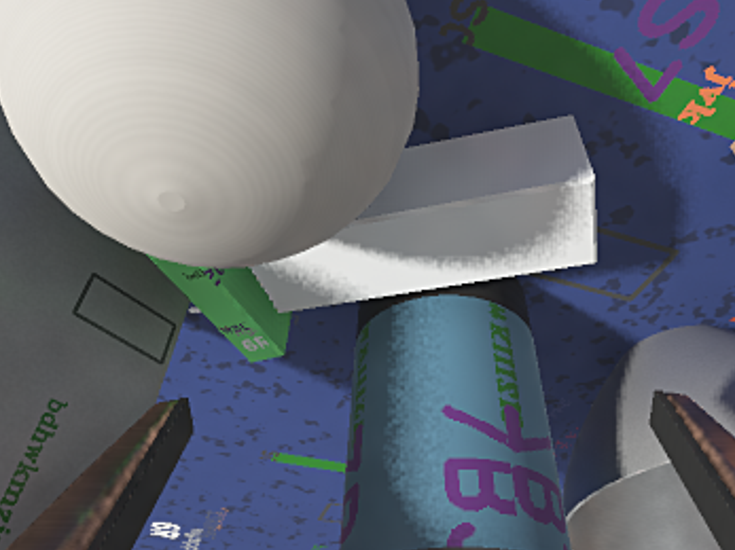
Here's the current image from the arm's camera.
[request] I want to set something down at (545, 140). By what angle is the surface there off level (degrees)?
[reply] 90°.
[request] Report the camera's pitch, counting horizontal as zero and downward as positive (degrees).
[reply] 42°.
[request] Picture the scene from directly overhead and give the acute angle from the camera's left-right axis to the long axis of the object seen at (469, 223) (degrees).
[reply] 17°.
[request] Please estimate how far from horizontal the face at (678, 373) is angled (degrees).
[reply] 60°.
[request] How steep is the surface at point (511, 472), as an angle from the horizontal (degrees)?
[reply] 90°.
